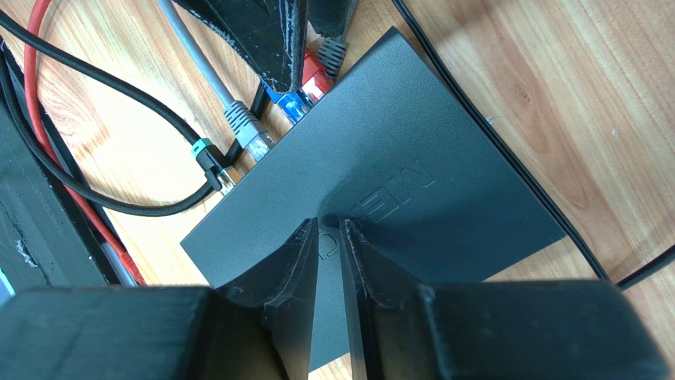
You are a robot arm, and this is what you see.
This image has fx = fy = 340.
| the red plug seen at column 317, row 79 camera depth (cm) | 15.0 |
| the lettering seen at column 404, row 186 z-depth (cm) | 13.7 |
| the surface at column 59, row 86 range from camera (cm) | 23.8 |
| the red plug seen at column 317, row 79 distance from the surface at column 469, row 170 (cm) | 7.5 |
